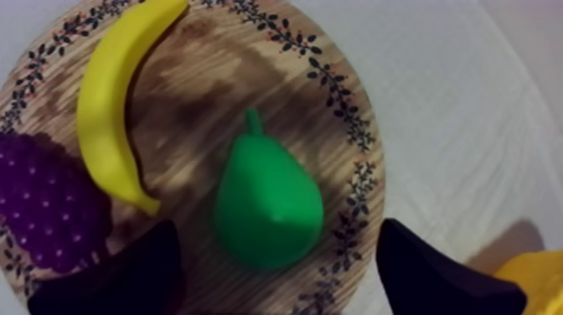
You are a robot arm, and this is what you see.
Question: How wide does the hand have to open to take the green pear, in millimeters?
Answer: 61 mm.

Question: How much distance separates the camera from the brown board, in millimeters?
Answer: 215 mm.

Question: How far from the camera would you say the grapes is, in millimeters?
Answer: 142 mm.

